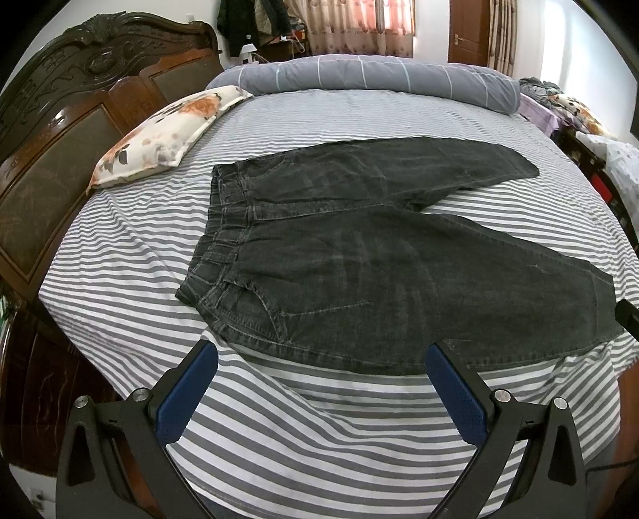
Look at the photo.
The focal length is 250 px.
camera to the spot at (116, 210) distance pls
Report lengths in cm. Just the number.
41.8
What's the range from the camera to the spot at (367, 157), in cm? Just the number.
42.8
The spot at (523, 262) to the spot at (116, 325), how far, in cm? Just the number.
60.7
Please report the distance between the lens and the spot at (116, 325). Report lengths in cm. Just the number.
26.1
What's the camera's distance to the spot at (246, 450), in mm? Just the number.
133
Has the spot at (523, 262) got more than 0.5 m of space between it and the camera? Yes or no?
No.
